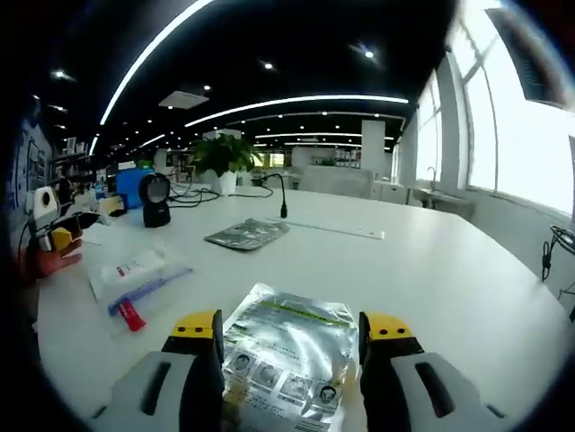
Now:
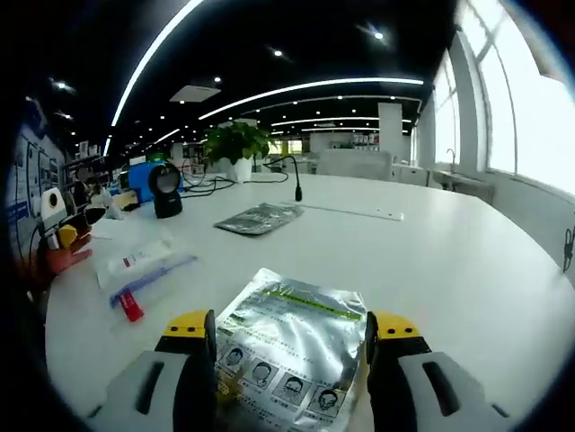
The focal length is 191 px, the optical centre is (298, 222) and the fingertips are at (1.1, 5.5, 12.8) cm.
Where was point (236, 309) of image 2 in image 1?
[238, 319]
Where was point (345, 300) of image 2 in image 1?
[335, 310]
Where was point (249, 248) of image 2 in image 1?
[240, 263]
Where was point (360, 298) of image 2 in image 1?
[347, 309]
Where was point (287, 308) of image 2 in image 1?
[285, 318]
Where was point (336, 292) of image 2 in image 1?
[327, 304]
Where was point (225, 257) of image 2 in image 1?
[220, 271]
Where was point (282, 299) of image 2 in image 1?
[279, 310]
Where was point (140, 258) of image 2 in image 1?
[135, 267]
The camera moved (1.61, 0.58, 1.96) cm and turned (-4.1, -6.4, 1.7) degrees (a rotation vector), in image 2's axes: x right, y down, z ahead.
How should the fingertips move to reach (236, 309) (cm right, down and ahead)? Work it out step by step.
Same point in image 1: (238, 319)
Lens distortion: large, but it has little effect on this depth
Without the rotation = (238, 319) rotated by (4.1, 6.4, -1.7) degrees = (265, 301)
Shift in x = 265 - 236 = 29 px
Pixels from centre = 265 - 298 = -33 px
Depth = (focal length * move right - pixels from centre * move ahead) / shift = (191 * 1.61 - (-33) * 1.96) / 29 = (307.51 - (-64.68)) / 29 = 372.19 / 29 = 12.8 cm
Right of the camera ≈ -4.7 cm
Down from the camera ≈ 6.5 cm
Offset = (right, down, depth) - fingertips = (-4.7, 6.5, 12.8) - (1.1, 5.5, 12.8) = (-5.8, 1.0, 0.0) cm
Would closing now pinch that exact spot? no
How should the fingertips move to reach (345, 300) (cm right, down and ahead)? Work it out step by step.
Same point in image 1: (335, 310)
Lens distortion: small
Without the rotation = (335, 310) rotated by (4.1, 6.4, -1.7) degrees = (359, 295)
Shift in x = 359 - 345 = 14 px
Pixels from centre = 359 - 298 = 61 px
Depth = (focal length * move right - pixels from centre * move ahead) / shift = (191 * 1.61 - 61 * 1.96) / 14 = (307.51 - 119.56) / 14 = 187.95 / 14 = 13.4 cm
Right of the camera ≈ 3.6 cm
Down from the camera ≈ 5.9 cm
Offset = (right, down, depth) - fingertips = (3.6, 5.9, 13.4) - (1.1, 5.5, 12.8) = (2.5, 0.4, 0.6) cm
Would closing now pinch that exact spot? maybe
